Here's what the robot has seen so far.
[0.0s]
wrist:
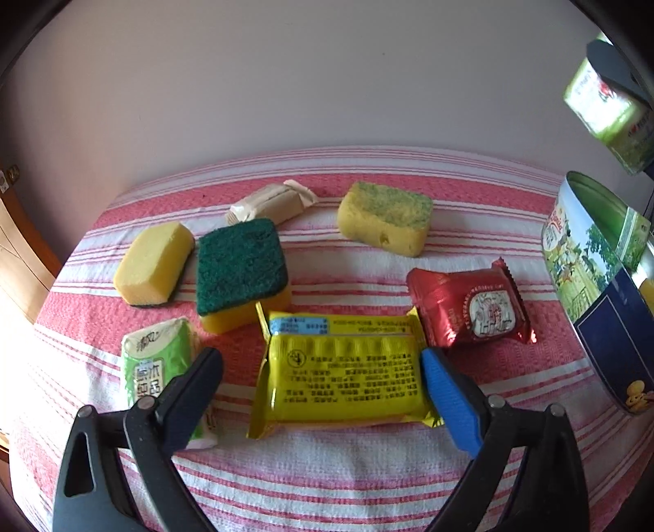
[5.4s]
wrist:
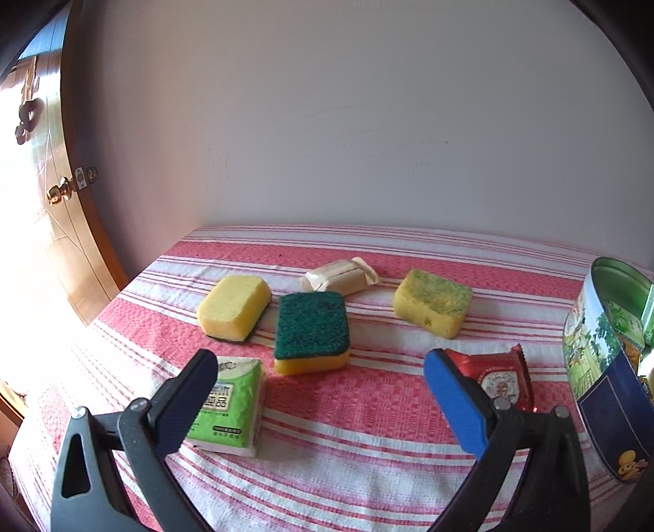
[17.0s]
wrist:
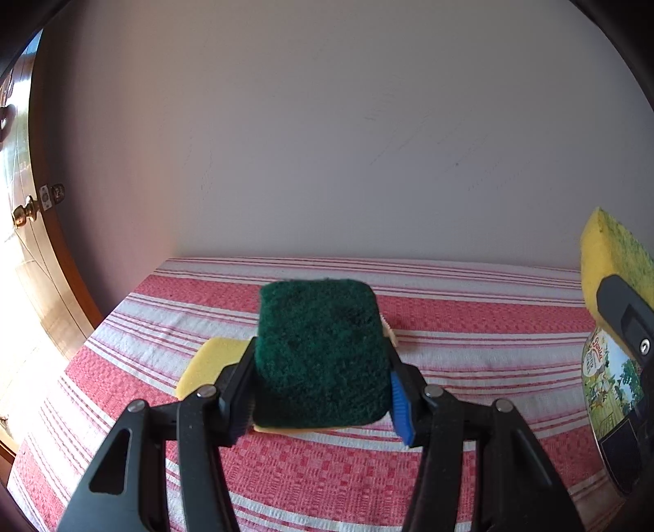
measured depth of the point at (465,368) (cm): 17.6
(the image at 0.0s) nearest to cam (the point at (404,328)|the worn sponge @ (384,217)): point at (404,328)
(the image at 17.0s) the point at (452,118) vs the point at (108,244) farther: point at (108,244)
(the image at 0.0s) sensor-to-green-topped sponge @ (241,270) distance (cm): 12.8
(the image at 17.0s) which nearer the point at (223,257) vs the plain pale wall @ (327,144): plain pale wall @ (327,144)
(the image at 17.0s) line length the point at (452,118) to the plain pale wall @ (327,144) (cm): 16.4
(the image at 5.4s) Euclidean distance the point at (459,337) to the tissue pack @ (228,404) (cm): 18.5
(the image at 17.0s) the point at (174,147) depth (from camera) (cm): 30.7
